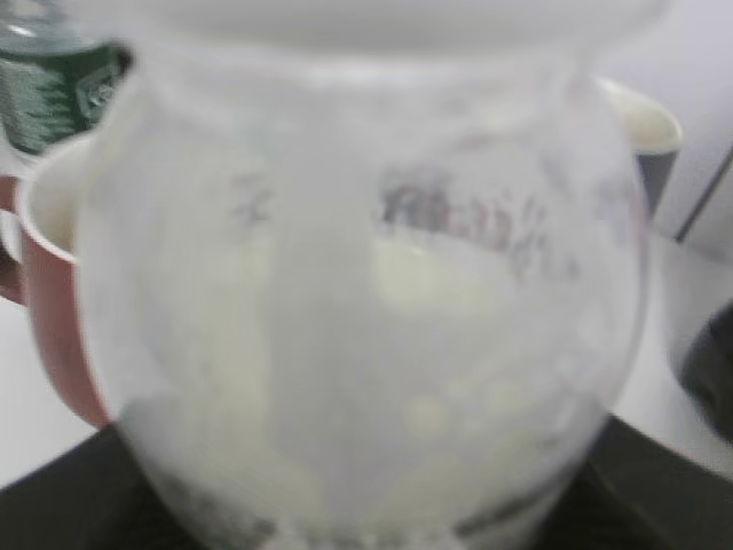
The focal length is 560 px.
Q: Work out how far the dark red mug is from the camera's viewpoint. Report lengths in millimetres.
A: About 161 mm.
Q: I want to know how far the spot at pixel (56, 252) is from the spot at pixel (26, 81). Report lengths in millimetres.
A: About 140 mm.
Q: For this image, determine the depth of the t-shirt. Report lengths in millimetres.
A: I can't spot any t-shirt.
